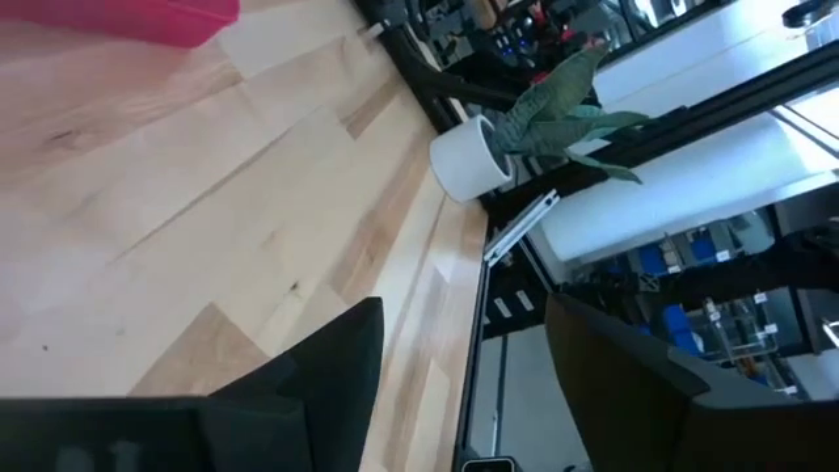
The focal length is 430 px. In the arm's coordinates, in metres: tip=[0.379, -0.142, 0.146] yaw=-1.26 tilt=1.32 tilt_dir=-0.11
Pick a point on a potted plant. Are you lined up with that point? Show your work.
Potted plant: pixel (546, 123)
Spot straight below the gripper: (130, 424)
Error right in the picture: about 0.232 m
Error up in the picture: about 0.385 m
Picture right, in the arm's axes = (cos(yaw), sin(yaw)) = (cos(-1.26), sin(-1.26)) = (0.306, -0.952)
Picture up, in the arm's axes = (-sin(yaw), cos(yaw)) = (0.952, 0.306)
Move = error right * picture right + error up * picture up = 0.232 * (0.306, -0.952) + 0.385 * (0.952, 0.306) = (0.438, -0.103) m
New position = tip + move = (0.379, -0.142) + (0.438, -0.103) = (0.817, -0.245) m
Distance to move = sqrt(0.438^2 + (-0.103)^2) = 0.450 m
Lined up (within 0.02 m)? 0.450 >= 0.02, so no
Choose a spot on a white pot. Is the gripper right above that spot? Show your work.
White pot: pixel (469, 175)
Spot straight below the gripper: (130, 424)
Error right in the picture: about 0.235 m
Error up in the picture: about 0.362 m
Picture right, in the arm's axes = (cos(yaw), sin(yaw)) = (cos(-1.26), sin(-1.26)) = (0.306, -0.952)
Picture up, in the arm's axes = (-sin(yaw), cos(yaw)) = (0.952, 0.306)
Move = error right * picture right + error up * picture up = 0.235 * (0.306, -0.952) + 0.362 * (0.952, 0.306) = (0.417, -0.113) m
New position = tip + move = (0.379, -0.142) + (0.417, -0.113) = (0.796, -0.255) m
Distance to move = sqrt(0.417^2 + (-0.113)^2) = 0.432 m
Lined up (within 0.02 m)? 0.432 >= 0.02, so no
